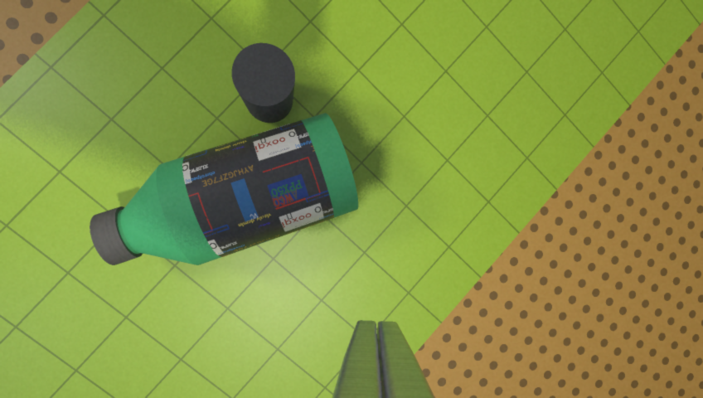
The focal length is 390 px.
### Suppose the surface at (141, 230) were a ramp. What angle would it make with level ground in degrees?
33

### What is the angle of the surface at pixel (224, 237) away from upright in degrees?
54

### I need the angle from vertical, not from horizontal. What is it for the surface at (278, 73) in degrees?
90

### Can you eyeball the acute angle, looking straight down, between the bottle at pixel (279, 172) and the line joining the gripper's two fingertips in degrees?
21

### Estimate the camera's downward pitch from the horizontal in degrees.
80

